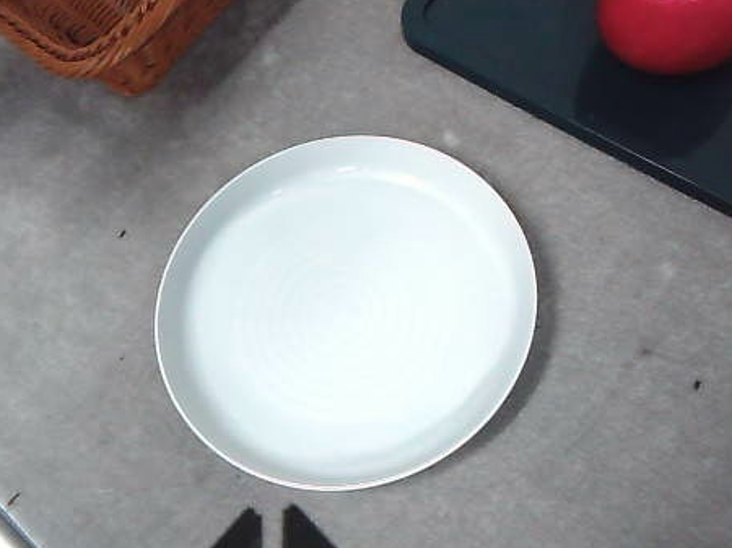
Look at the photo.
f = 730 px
Question: Would you say the tray or the tomato is farther from the camera?
Answer: the tray

Question: need width of the plate
No need to be exact. Write numbers in words.
Answer: nineteen centimetres

